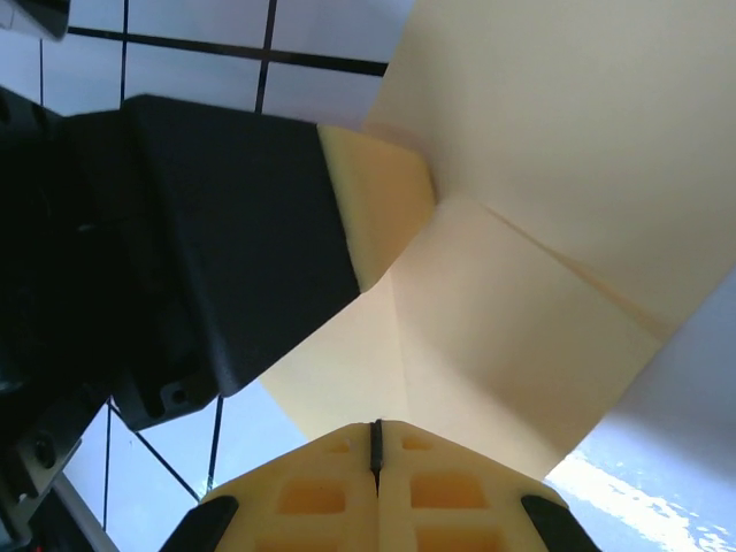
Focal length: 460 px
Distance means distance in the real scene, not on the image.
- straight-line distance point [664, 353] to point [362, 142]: 7.7cm
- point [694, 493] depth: 9.5cm
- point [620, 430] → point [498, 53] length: 9.2cm
